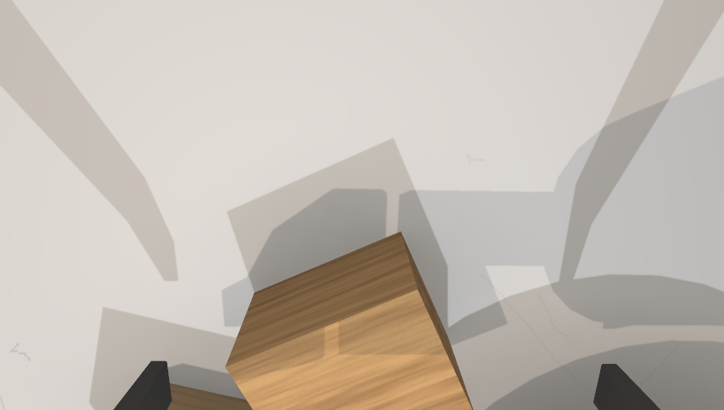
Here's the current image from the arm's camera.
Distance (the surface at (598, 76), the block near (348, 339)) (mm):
92
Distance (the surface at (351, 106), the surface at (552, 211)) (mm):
65
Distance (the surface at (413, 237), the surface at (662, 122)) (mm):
74
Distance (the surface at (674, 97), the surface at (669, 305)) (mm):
64
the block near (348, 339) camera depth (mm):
104
